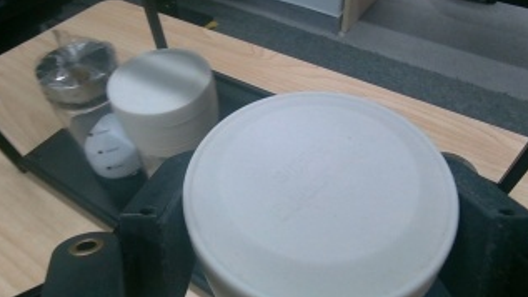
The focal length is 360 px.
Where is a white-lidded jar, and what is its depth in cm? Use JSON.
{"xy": [322, 207], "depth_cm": 7.1}
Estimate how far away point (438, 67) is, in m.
1.529
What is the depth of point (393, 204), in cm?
7.3
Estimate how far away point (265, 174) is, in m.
0.077
